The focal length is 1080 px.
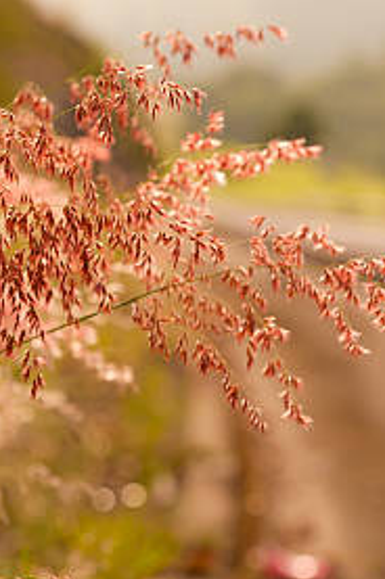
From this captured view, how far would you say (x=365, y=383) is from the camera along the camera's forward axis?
28.0 feet

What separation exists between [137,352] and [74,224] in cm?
656

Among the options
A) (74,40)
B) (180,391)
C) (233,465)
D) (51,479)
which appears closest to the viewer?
(51,479)

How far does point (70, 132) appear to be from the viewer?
7.68 ft

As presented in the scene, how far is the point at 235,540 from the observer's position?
5.35 m

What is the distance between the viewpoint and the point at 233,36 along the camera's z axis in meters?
1.31

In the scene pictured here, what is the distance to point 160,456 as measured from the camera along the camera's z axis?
252 inches

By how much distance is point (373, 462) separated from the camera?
6410mm

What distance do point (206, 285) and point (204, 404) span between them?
22.4 feet

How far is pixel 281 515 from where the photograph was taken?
565 centimetres

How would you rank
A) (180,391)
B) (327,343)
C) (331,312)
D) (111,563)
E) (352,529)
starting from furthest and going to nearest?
(327,343)
(180,391)
(352,529)
(111,563)
(331,312)

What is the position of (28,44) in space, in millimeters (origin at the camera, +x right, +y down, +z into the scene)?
(-3397, -5050, 22989)

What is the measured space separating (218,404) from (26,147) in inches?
275

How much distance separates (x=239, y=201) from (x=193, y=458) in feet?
190

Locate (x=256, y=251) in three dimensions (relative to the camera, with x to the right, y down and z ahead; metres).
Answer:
(0.06, -0.04, 1.04)

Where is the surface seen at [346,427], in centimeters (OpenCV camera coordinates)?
(104, 93, 727)

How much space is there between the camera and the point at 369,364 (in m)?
8.83

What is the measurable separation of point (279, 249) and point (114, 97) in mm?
214

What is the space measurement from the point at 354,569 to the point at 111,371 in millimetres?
3724

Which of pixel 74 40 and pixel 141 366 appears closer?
pixel 141 366

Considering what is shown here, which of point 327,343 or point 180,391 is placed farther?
point 327,343

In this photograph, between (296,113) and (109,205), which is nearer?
(109,205)

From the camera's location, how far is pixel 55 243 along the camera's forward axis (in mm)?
1032
